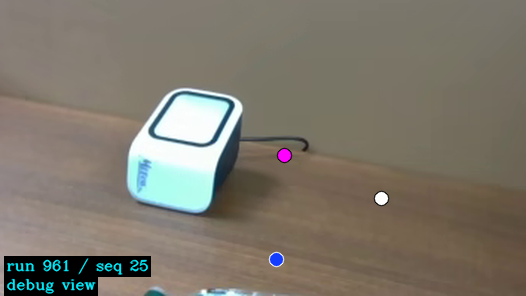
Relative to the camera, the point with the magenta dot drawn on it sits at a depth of 0.627 m.
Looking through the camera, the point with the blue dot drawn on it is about 0.424 m away.
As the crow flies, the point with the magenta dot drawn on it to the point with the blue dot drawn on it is 0.222 m.
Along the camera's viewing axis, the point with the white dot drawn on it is 0.540 m out.
